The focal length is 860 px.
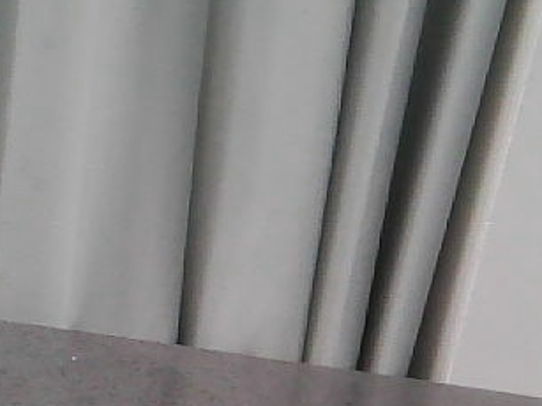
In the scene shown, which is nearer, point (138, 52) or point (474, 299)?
point (138, 52)

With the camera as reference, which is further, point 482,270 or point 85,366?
point 482,270

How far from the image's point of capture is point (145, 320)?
721 millimetres

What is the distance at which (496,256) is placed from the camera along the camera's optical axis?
744 mm

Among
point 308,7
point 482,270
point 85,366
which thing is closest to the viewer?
point 85,366

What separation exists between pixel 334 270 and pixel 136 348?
17.8 cm

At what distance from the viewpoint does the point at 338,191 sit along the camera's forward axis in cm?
72.7

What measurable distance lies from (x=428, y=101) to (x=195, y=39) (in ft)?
0.660

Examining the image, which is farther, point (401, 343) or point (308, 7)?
point (401, 343)

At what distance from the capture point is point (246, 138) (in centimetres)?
71.3

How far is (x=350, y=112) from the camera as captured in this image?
718 mm

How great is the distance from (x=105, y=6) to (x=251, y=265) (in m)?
0.237

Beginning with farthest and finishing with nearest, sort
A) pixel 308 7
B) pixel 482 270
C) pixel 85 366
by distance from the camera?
pixel 482 270
pixel 308 7
pixel 85 366

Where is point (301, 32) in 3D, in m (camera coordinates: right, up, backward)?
(0.024, 0.135, -0.697)

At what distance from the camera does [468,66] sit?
718mm

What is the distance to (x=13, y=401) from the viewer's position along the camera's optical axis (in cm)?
55.8

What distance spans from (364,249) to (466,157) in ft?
0.398

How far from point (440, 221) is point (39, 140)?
1.122ft

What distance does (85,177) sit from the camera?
0.695 metres

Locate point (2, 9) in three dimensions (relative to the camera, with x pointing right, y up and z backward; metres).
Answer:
(-0.213, 0.153, -0.703)

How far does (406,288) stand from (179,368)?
21.2 centimetres

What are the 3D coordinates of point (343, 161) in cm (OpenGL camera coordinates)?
(6.0, 3.4, -72.3)

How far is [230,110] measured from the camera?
71.1 centimetres
